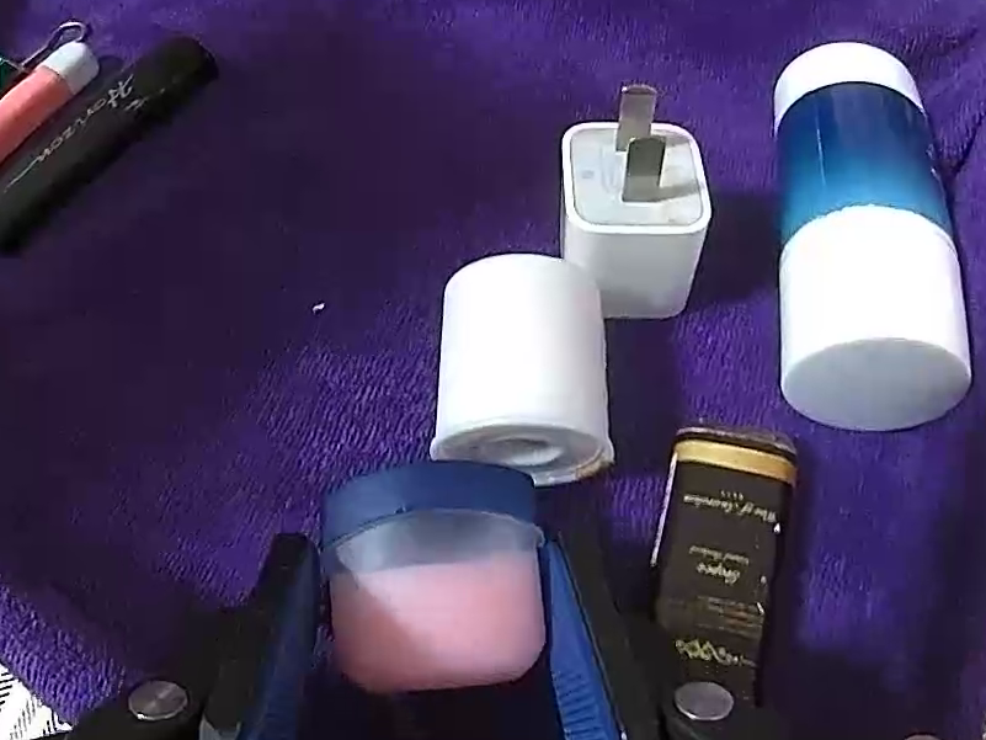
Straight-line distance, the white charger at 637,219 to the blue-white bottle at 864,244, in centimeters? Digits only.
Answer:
4.0
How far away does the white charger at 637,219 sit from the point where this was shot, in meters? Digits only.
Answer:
0.124
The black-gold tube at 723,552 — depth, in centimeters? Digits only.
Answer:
11.4
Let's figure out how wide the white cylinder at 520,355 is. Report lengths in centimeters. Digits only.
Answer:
2.7
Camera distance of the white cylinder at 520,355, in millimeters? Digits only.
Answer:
115
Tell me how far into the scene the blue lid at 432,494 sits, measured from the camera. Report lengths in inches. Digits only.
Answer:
4.5
